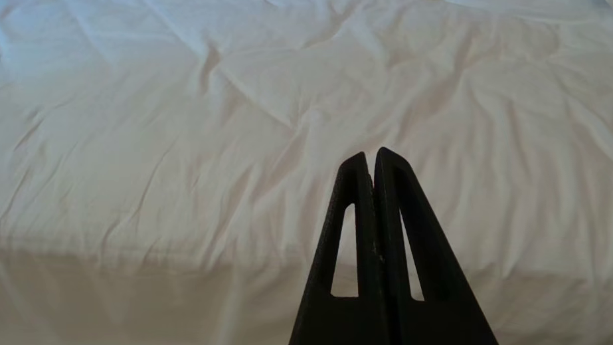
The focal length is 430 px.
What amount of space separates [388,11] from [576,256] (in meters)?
0.444

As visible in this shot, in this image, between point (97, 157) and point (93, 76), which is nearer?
point (97, 157)

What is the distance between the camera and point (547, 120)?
41.7 cm

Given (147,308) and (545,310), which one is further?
(147,308)

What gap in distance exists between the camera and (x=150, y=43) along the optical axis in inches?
23.77

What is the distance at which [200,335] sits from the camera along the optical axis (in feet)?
1.465

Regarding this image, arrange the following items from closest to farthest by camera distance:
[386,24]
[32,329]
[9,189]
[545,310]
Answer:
1. [545,310]
2. [9,189]
3. [32,329]
4. [386,24]

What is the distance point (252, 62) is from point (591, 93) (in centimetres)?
39.2

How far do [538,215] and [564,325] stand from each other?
0.313 ft

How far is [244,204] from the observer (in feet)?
1.263

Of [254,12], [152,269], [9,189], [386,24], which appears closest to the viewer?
[152,269]

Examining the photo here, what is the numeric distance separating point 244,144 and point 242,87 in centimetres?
10.4

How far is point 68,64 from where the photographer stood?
1.870ft

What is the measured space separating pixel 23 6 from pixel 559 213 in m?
0.813

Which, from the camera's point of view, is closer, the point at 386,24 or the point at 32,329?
the point at 32,329

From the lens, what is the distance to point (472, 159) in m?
0.386

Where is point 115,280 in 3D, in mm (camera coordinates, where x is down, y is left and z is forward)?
(101, 178, 412)

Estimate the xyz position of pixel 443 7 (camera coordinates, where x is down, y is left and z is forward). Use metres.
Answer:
(-0.247, -0.206, 0.640)

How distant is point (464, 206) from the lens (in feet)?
1.167

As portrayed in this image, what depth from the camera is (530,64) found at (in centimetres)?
50.4

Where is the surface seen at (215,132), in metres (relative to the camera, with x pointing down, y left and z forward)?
(-0.040, 0.091, 0.446)

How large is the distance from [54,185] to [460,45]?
48.9cm

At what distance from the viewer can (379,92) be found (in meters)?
0.475
